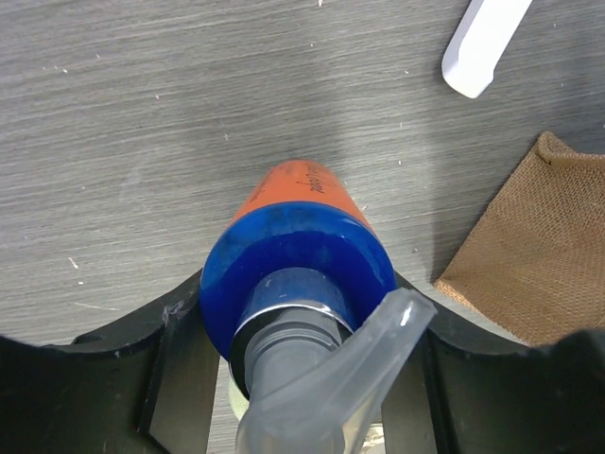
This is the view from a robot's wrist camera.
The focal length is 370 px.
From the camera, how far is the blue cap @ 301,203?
about 0.112 metres
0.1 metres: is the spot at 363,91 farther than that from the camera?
yes
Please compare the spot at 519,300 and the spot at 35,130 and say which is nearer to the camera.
the spot at 519,300
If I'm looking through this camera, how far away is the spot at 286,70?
about 0.260 metres
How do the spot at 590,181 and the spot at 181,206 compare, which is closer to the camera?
the spot at 590,181
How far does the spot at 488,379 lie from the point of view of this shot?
about 0.053 metres
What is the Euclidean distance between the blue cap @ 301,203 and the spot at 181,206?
about 0.196 metres
